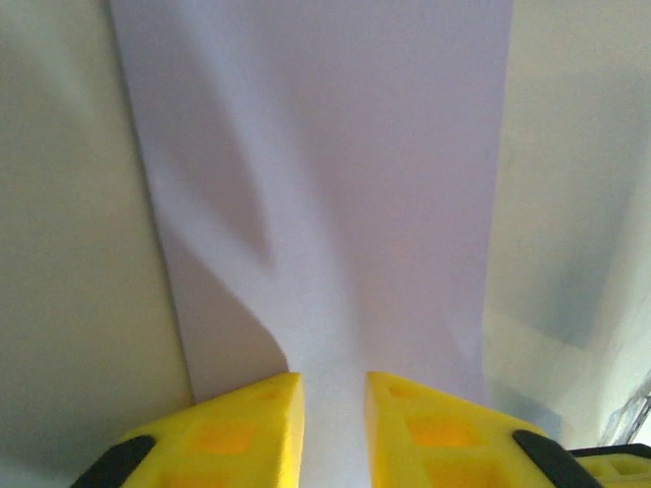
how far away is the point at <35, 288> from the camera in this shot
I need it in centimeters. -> approximately 5.9 cm
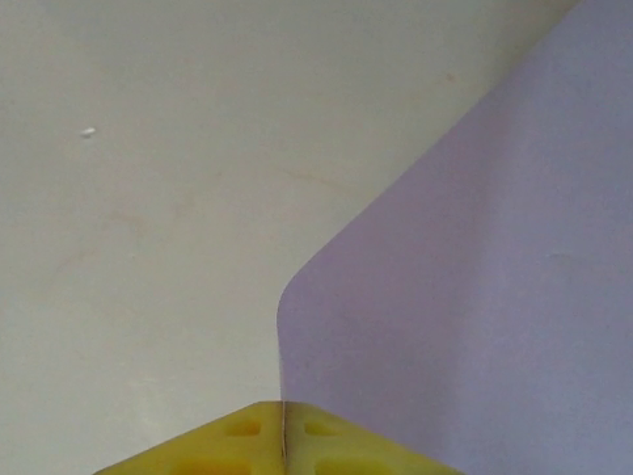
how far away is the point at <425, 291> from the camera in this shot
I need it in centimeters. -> approximately 14.0 cm
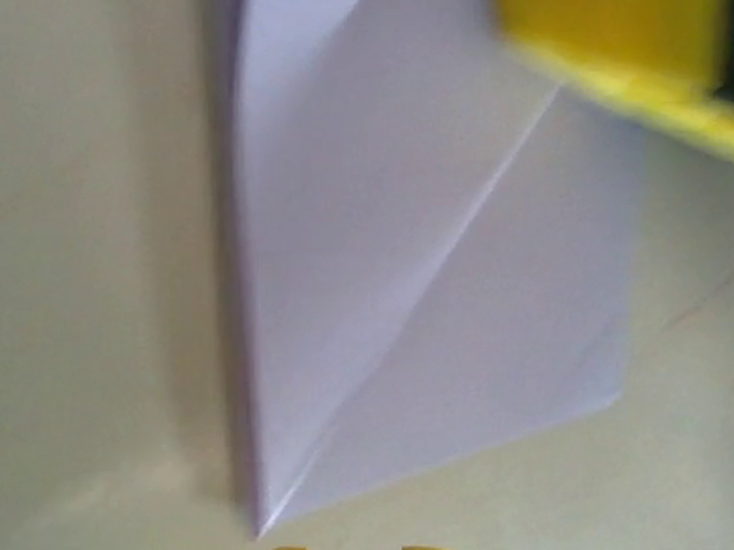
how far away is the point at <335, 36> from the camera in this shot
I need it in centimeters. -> approximately 11.5 cm
